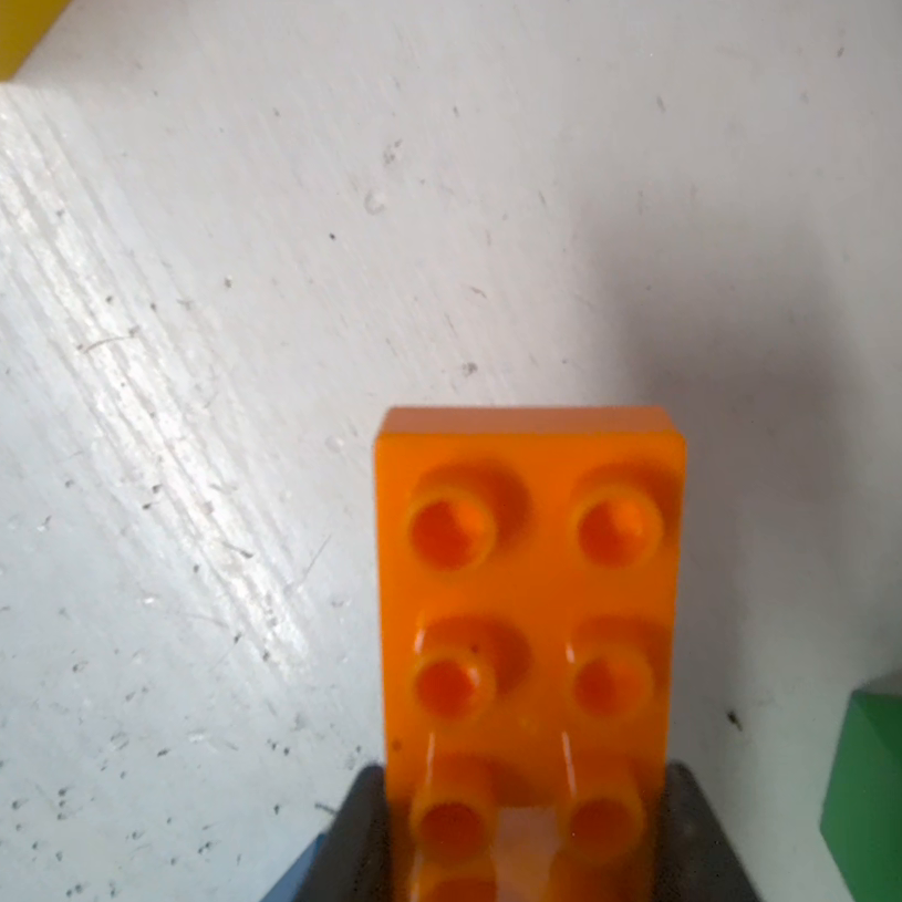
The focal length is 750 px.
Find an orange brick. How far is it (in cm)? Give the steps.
Location: (531, 594)
Edges: (383, 728), (667, 728)
Size in pixels = 667 - 383 = 284 px
Real size ≈ 3.0 cm
Depth = focal length * real size / size in pixels = 750 * 3.0 / 284 = 7.9 cm
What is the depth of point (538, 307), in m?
0.116
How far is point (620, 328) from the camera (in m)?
0.117
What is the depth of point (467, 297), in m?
0.115
